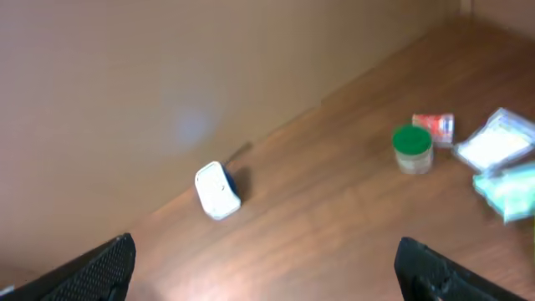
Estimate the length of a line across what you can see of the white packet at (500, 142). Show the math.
Physical size: about 13.7 cm
Edge pixels: (471, 167), (527, 119)
Apparent size = sqrt((527 - 471)^2 + (167 - 119)^2) = 74 px
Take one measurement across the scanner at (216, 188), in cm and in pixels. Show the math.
Physical size: about 15.3 cm
Edge pixels: (206, 164), (227, 216)
Apparent size = sqrt((227 - 206)^2 + (216 - 164)^2) = 56 px
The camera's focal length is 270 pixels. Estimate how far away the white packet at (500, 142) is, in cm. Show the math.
Depth = focal length * physical size / apparent size = 270 * 13.7 / 74 = 50.0 cm
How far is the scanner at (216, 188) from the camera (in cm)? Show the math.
Depth = focal length * physical size / apparent size = 270 * 15.3 / 56 = 73.8 cm
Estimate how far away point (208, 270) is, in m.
0.682
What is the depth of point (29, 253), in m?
0.878
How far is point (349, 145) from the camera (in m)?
0.672
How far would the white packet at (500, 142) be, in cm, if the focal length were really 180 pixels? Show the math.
Depth = focal length * physical size / apparent size = 180 * 13.7 / 74 = 33.3 cm
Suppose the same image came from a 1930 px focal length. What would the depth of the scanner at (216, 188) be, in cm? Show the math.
Depth = focal length * physical size / apparent size = 1930 * 15.3 / 56 = 527.3 cm
